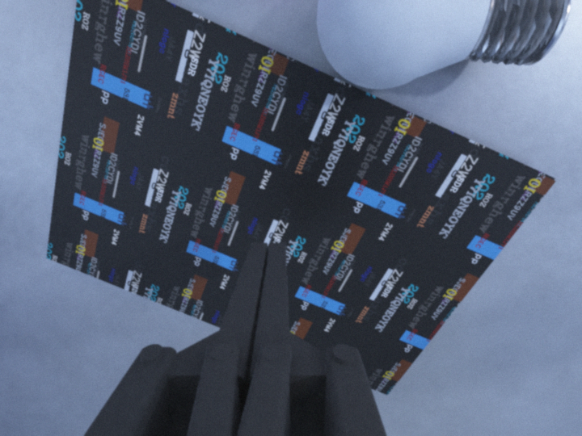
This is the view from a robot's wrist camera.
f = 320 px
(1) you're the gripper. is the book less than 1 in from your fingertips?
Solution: no
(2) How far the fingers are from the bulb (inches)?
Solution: 4.0 in
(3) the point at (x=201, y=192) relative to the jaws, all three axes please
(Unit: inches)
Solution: left 1.5 in, up 0.7 in, forward 1.8 in
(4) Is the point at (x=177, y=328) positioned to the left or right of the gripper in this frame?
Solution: left
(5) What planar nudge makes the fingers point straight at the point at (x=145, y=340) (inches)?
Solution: left 3.7 in, down 3.8 in
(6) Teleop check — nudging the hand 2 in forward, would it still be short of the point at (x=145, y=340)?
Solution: yes
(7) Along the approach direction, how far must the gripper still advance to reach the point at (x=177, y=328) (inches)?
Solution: 2.5 in
